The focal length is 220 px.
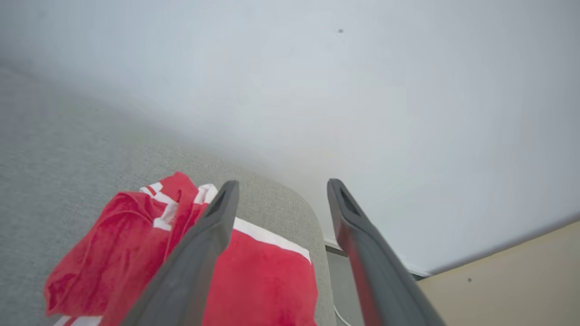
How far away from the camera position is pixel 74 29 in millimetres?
303

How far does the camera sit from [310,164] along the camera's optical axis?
1.524ft

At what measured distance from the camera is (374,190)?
1.664 ft

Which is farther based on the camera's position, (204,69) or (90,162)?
(204,69)

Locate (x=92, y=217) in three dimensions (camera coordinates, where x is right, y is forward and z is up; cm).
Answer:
(-16.2, 18.1, -3.1)

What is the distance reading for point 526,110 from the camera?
369 mm

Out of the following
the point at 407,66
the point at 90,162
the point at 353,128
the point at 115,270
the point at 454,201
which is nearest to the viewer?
the point at 115,270

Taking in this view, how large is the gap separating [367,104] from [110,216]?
371mm

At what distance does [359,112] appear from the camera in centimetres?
38.1

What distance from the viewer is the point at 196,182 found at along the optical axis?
0.855 ft

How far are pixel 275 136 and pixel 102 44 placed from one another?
0.969ft

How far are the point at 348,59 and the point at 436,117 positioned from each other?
0.19 meters

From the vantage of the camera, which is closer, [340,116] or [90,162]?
[90,162]

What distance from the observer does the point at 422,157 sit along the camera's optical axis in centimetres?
43.8

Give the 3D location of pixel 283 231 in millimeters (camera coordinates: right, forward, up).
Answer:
(-6, 287, -66)

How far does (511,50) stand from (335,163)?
316 mm

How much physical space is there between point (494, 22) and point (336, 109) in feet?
0.78

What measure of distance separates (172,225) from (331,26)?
312 millimetres

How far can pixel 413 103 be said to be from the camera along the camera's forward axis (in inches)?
14.42

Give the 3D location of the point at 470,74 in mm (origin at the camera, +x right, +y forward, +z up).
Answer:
(279, 330, 163)

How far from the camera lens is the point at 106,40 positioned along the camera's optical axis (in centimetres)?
31.3

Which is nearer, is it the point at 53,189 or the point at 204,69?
the point at 53,189

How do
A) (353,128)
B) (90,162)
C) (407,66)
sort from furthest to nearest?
(353,128) → (407,66) → (90,162)
